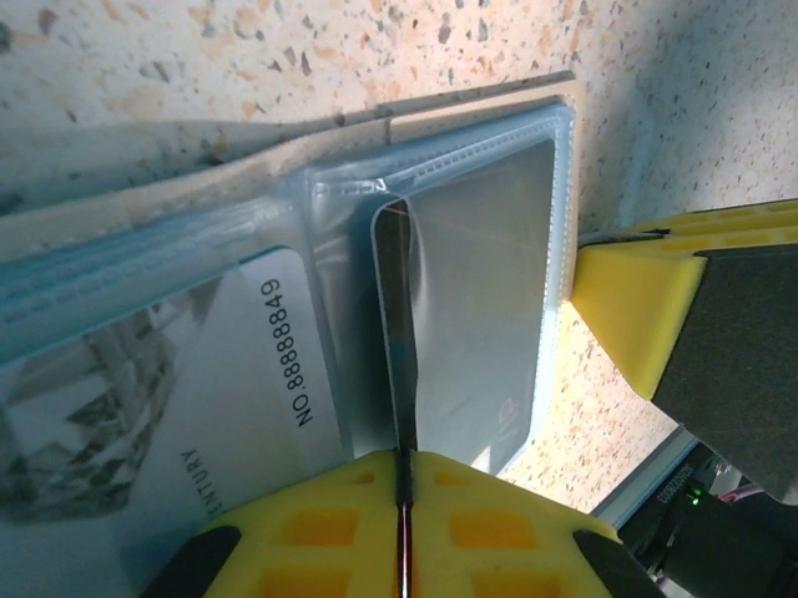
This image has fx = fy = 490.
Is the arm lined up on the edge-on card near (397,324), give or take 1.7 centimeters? No.
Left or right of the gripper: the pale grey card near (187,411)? Left.
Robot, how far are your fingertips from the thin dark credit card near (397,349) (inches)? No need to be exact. 1 inch.
